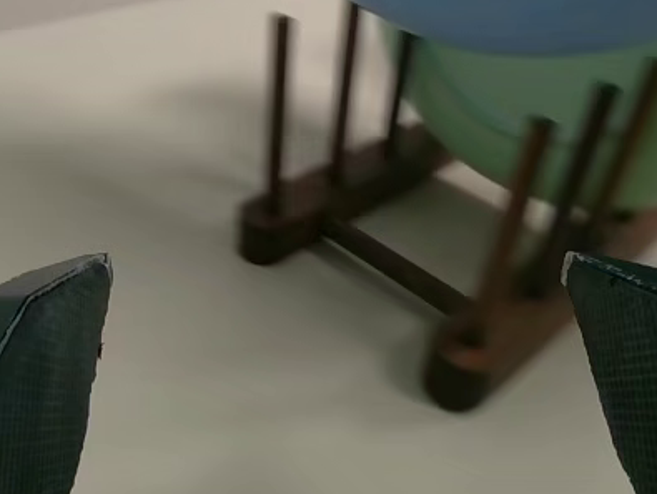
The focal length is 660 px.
Prompt: From the spot at pixel column 316, row 207, how far is the spot at pixel column 22, row 368, in inches? No need to be exact.
Response: 8 inches.

Prompt: From the spot at pixel column 632, row 469, how far is the spot at pixel column 345, row 42, in inches? No need to be exact.
Response: 8 inches.

Prompt: From the spot at pixel column 609, row 383, how far is the spot at pixel column 396, row 405, in inches? No need to be exact.
Response: 5 inches.

Prompt: How far back from the lens is the spot at pixel column 316, row 207, in inches? No need to be exact.
Response: 11 inches.

Prompt: If I'm looking through this camera, how far away is the spot at pixel column 345, row 42, in inches? No need to be exact.
Response: 10 inches.

Prompt: Say which is nearer to the lens: the spot at pixel column 632, row 469 or the spot at pixel column 22, row 368.
Response: The spot at pixel column 22, row 368.

